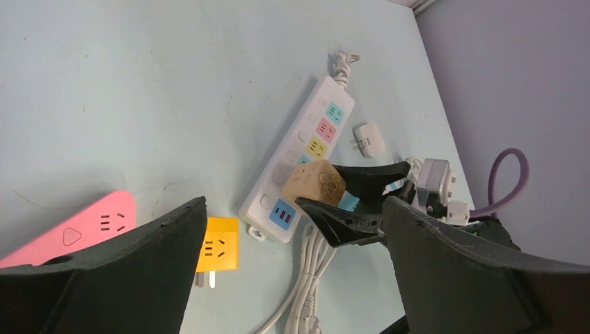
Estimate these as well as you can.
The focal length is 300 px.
(1) Is 'go right' good advice for getting the gripper to the yellow cube adapter, judging by the camera view? Format: JSON
Solution: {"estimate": "no"}
(2) Nudging the yellow cube adapter sideways with fingers on its left side in the camera's view: toward the gripper or away from the gripper? Format: JSON
Solution: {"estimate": "toward the gripper"}
(3) With scissors working down from the picture's top, which of the white power strip or the yellow cube adapter do they reach first? Format: JSON
Solution: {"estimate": "the white power strip"}
